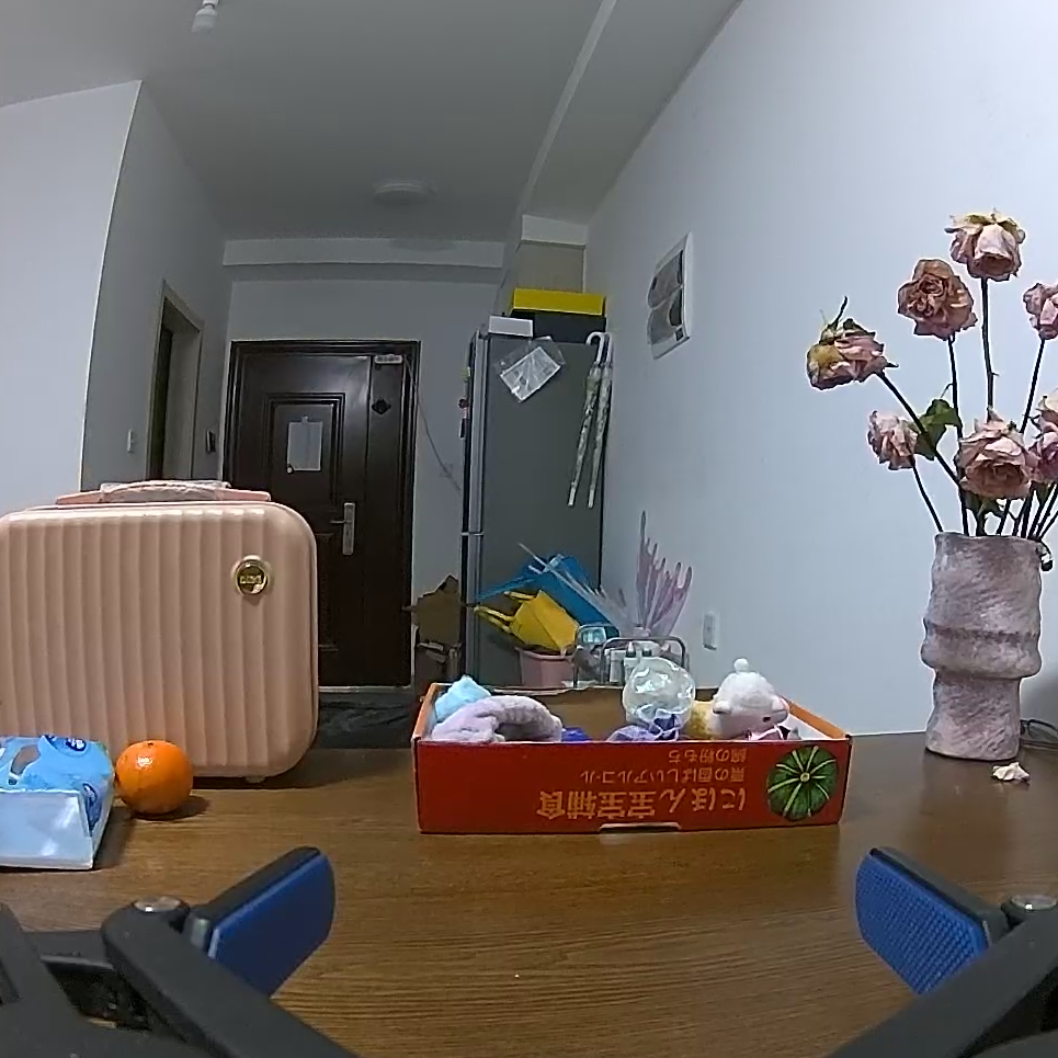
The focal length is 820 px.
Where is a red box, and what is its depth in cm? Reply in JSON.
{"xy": [599, 784], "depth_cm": 58.3}
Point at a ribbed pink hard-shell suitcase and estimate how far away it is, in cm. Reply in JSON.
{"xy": [136, 611], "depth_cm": 59.5}
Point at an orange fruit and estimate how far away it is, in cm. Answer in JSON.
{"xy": [154, 774], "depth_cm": 54.9}
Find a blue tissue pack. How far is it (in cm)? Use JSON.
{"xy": [38, 799], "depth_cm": 42.6}
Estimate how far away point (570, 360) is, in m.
3.22
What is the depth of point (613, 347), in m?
3.17
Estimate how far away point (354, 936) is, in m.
0.41
